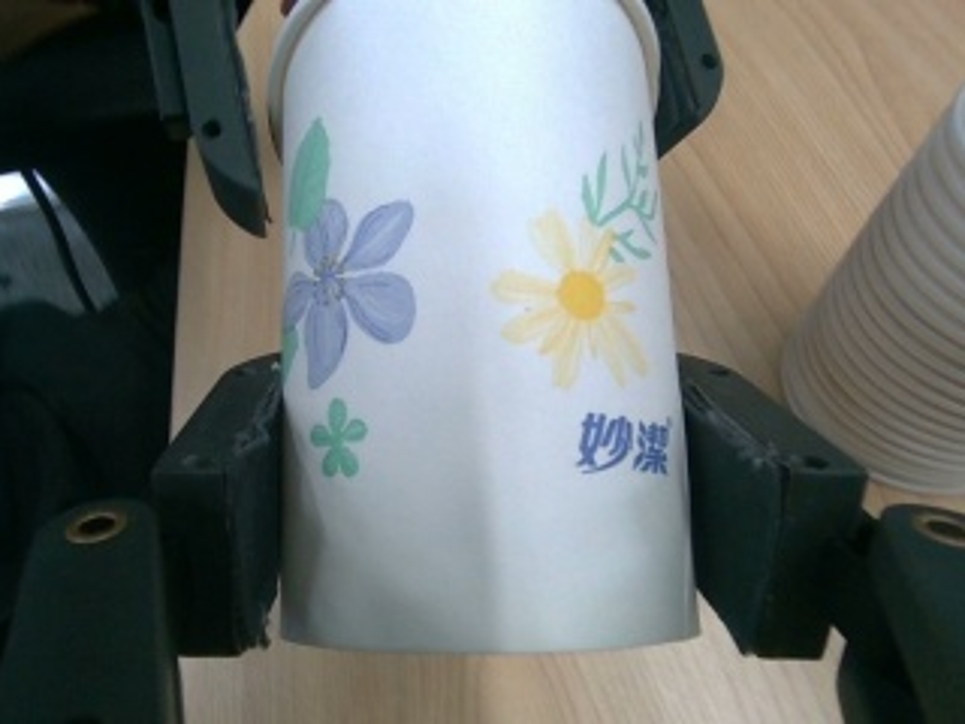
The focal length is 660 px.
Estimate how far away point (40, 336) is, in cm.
33.3
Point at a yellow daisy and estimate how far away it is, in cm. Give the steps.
Pixel: (568, 318)
Endpoints: (554, 212), (576, 376)
Size in pixels = √((576 − 554)² + (376 − 212)²) = 165 px
Real size ≈ 1.9 cm
Distance = focal length × real size ÷ size in pixels = 660 × 1.9 ÷ 165 = 7.6 cm
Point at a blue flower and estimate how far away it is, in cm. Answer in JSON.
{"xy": [342, 294], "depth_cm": 7.7}
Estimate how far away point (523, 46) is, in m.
0.078
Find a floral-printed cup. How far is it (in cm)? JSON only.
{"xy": [490, 535], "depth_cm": 6.9}
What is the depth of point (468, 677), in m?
0.181
